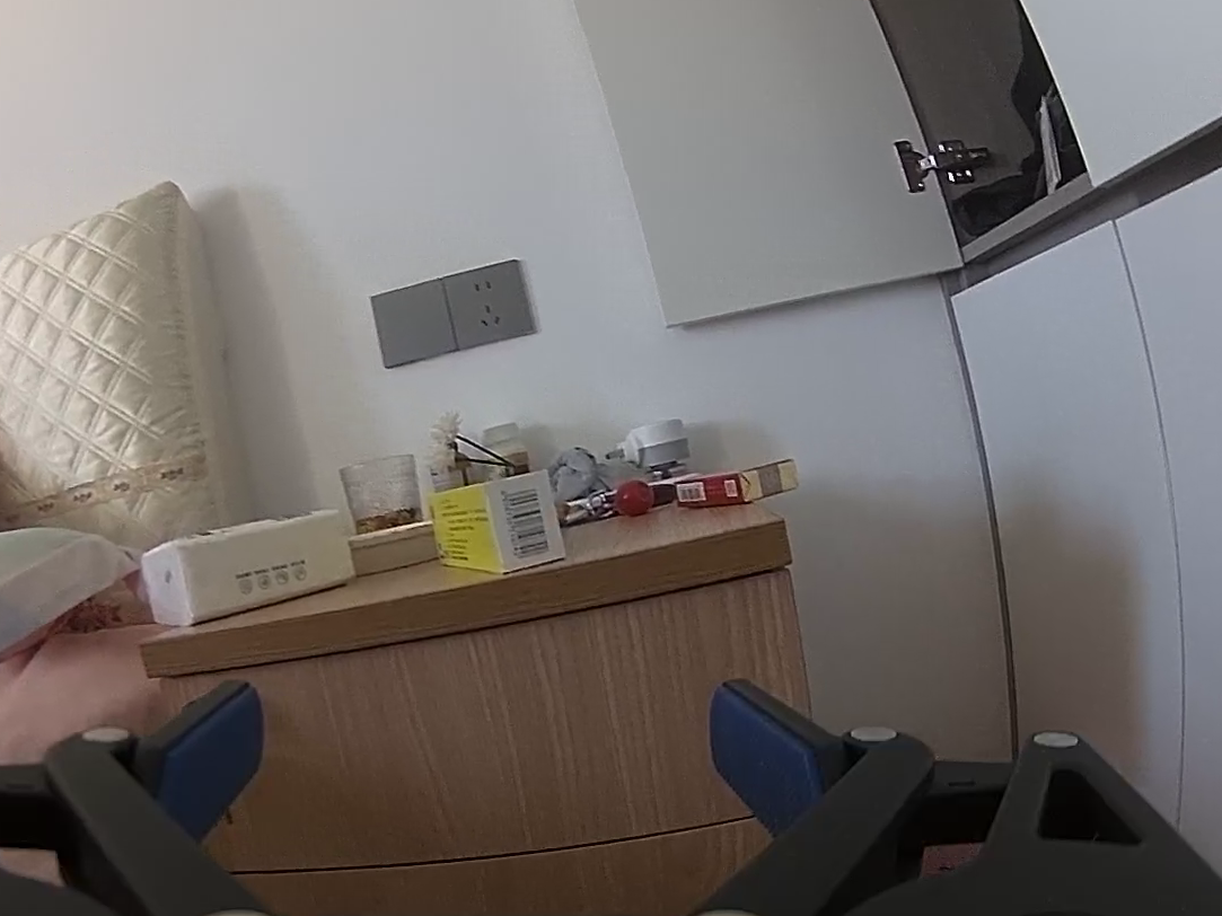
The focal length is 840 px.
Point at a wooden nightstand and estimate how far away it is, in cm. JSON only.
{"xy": [502, 718], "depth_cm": 47.6}
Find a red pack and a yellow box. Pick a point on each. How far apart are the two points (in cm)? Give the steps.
Red pack: at (729, 483), depth ≈ 57.4 cm
Yellow box: at (493, 523), depth ≈ 47.6 cm
Difference across the image ≈ 16.8 cm
Depth difference = 57.4 − 47.6 = 9.8 cm
Total distance = √(difference across the image² + depth difference²) = √(16.8² + 9.8²) = 19.4 cm
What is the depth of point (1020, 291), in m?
0.656
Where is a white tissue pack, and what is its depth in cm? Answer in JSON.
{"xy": [244, 565], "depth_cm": 57.5}
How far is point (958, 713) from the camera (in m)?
0.863
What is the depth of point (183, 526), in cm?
85.4
